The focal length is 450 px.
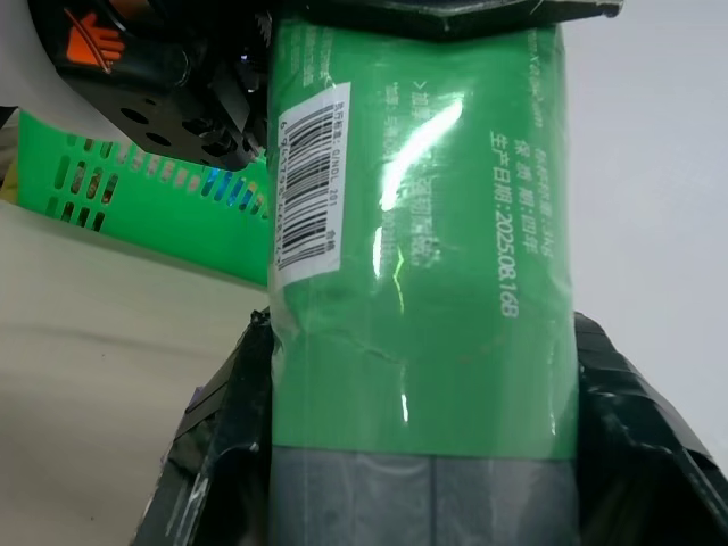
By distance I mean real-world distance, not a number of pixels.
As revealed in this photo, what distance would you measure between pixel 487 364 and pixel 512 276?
0.012 m

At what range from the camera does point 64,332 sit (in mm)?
278

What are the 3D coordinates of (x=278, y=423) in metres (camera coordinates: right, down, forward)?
(-0.011, 0.020, 0.060)

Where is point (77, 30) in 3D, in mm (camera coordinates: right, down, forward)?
(-43, -37, 67)

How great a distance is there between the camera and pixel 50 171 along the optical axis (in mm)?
355

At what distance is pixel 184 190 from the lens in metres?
0.382

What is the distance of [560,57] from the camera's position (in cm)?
6.4

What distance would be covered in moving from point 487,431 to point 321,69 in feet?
0.171

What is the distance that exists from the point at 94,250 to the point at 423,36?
40.0cm

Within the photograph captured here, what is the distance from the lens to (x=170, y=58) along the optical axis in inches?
2.69

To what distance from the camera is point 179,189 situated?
0.380 metres

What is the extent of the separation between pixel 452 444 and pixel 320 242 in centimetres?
3.0

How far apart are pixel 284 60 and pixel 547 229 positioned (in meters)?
0.044

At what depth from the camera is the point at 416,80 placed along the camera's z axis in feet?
0.195

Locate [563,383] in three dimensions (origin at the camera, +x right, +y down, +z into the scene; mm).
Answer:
(28, 15, 60)

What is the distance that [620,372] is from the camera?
6.4cm

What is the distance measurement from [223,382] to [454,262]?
0.120 feet

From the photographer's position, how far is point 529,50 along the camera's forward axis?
6.0 cm
